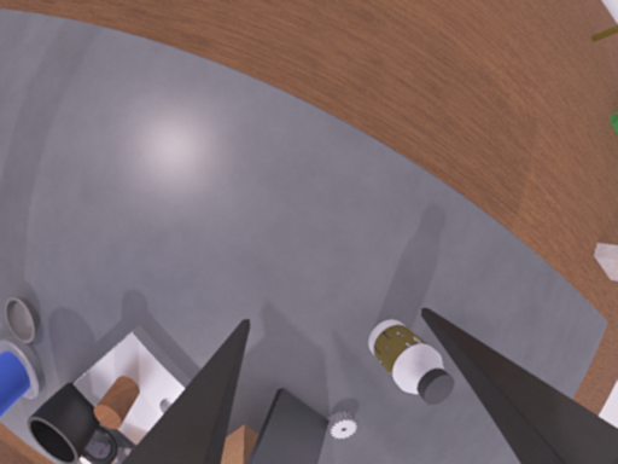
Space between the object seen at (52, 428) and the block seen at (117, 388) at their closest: 0.006 m
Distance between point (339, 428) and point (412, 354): 0.147 m
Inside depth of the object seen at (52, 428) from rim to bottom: 0.084 m
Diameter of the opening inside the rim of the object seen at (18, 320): 0.052 m
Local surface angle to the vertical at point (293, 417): 32 deg
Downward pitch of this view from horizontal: 80 deg
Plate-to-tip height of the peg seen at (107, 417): 0.055 m
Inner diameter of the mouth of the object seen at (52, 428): 0.064 m
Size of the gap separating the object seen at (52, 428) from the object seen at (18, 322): 0.068 m
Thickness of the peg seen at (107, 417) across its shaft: 0.030 m
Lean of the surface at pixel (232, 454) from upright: 0 deg
